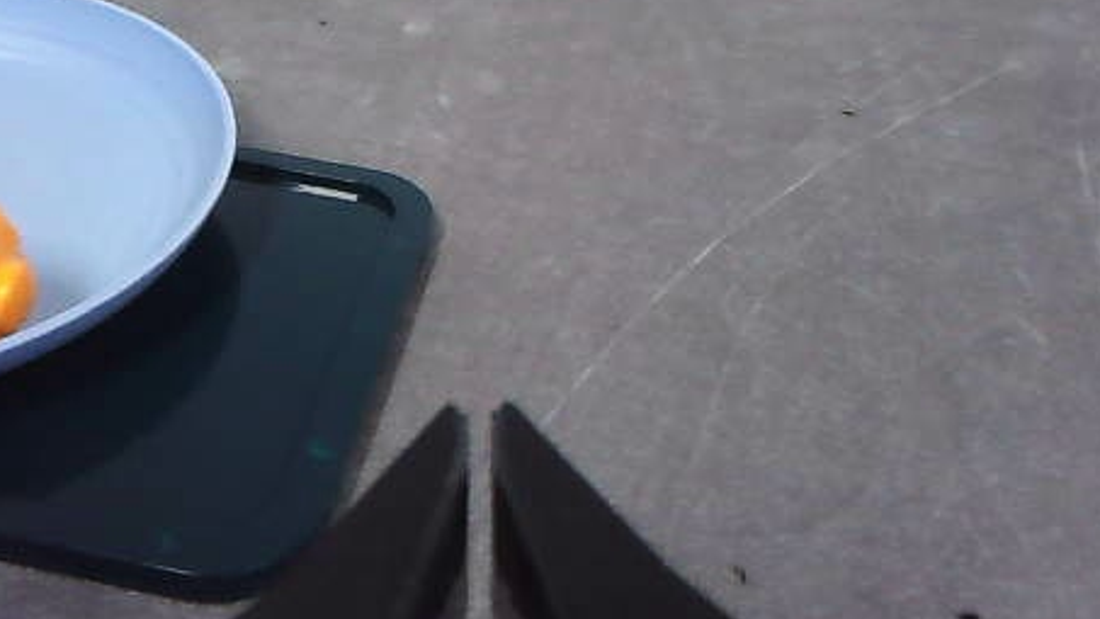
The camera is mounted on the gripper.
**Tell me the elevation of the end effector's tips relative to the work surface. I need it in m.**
0.118 m

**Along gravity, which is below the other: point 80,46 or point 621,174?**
Point 621,174

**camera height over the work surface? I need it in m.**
0.210 m

